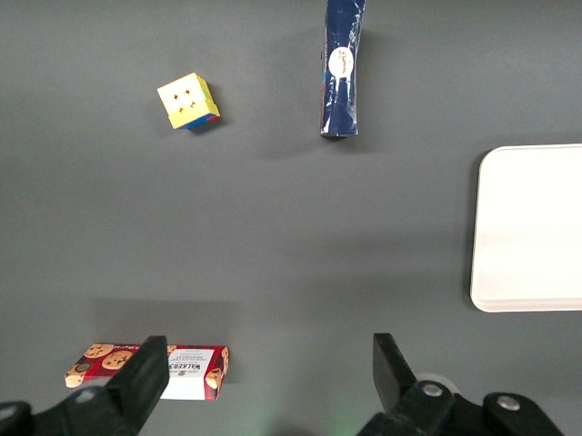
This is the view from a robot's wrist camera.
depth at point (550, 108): 51.0 cm
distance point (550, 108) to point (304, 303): 47.4 cm
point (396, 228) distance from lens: 55.7 cm
